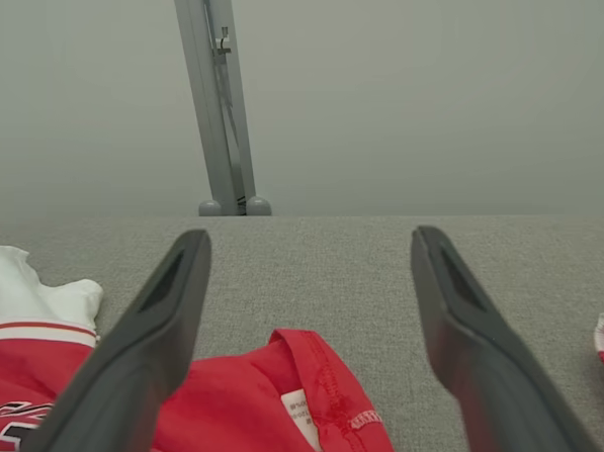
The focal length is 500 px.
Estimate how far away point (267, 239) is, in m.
0.449
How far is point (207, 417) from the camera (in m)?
0.231
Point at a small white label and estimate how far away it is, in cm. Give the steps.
Location: (293, 400)
Opposite edges: (291, 392), (309, 444)
Apparent size = √((309 - 291)² + (444 - 392)²) = 55 px
Real size ≈ 2.5 cm
Distance from the camera = focal length × real size / apparent size = 500 × 2.5 / 55 = 22.7 cm
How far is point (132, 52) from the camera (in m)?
0.703
